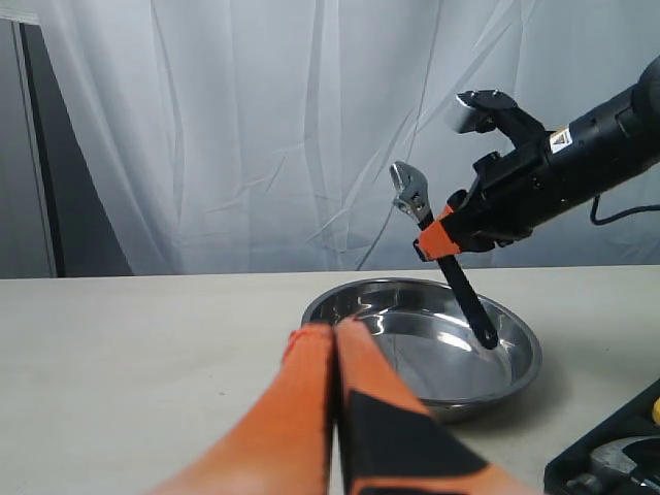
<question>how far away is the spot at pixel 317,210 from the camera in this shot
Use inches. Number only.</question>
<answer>30.9</answer>
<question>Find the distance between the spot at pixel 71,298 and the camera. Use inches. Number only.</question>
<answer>25.1</answer>
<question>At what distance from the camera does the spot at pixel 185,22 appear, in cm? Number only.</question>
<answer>63.1</answer>
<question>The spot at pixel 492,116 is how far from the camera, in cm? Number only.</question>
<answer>38.9</answer>
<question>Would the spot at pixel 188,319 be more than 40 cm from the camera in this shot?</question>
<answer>yes</answer>
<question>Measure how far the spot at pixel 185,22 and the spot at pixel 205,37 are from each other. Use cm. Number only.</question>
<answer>2.9</answer>
